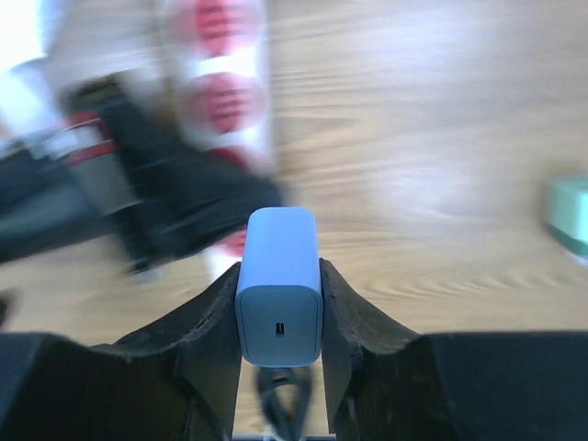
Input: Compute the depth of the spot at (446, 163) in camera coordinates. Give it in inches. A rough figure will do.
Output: 10 in
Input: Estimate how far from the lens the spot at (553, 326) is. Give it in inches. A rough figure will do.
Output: 12 in
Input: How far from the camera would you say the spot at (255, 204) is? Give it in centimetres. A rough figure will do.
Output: 23 cm
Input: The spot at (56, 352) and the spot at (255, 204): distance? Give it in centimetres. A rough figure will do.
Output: 19 cm
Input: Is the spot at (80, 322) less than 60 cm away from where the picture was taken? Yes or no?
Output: Yes
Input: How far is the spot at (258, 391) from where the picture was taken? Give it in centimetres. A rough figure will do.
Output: 34 cm
